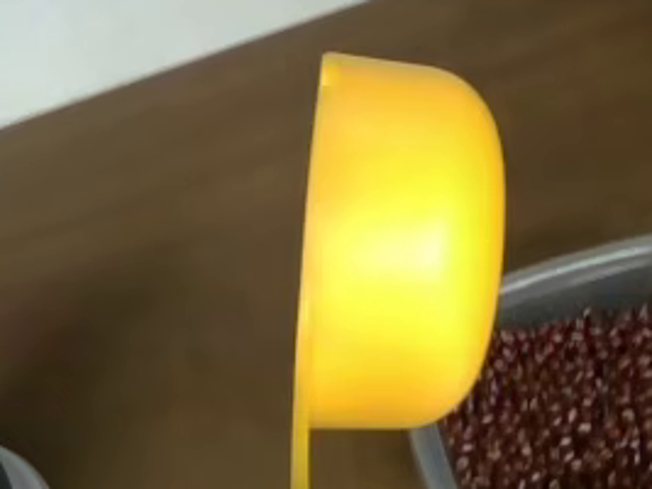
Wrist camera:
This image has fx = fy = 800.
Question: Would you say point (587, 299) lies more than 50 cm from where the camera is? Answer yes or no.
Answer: No

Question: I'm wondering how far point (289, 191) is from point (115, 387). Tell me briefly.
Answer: 16.2 cm

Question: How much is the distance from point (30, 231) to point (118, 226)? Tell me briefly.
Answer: Estimated: 6.9 cm.

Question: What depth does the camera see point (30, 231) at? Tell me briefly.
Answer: Close to 55.2 cm.

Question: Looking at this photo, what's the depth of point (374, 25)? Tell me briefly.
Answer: Around 57.1 cm.

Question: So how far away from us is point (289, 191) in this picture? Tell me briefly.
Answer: 51.4 cm.

